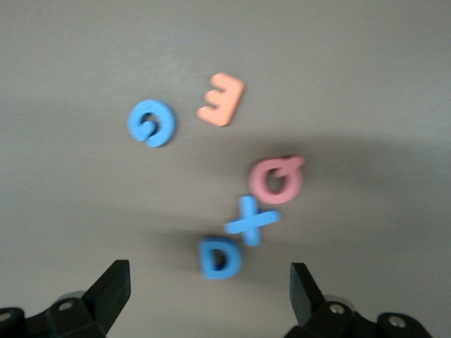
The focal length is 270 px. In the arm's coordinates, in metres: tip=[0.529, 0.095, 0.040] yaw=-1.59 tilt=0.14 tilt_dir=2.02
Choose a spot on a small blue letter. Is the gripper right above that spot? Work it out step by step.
Small blue letter: at (213, 271)
Spot straight below the gripper: (220, 247)
Error right in the image ≈ -0.005 m
Error up in the image ≈ -0.019 m
Image right, in the arm's axes = (cos(yaw), sin(yaw)) = (cos(-1.59), sin(-1.59)) = (-0.019, -1.000)
Image up, in the arm's axes = (-sin(yaw), cos(yaw)) = (1.000, -0.019)
Move = error right × image right + error up × image up = -0.005 × (-0.019, -1.000) + (-0.019) × (1.000, -0.019) = (-0.019, 0.005) m
New position = tip + move = (0.529, 0.095) + (-0.019, 0.005) = (0.510, 0.100) m
Distance to move = √((-0.019)² + 0.005²) = 0.01965 m
Lined up (within 0.02 m)? 0.01965 < 0.02, so yes
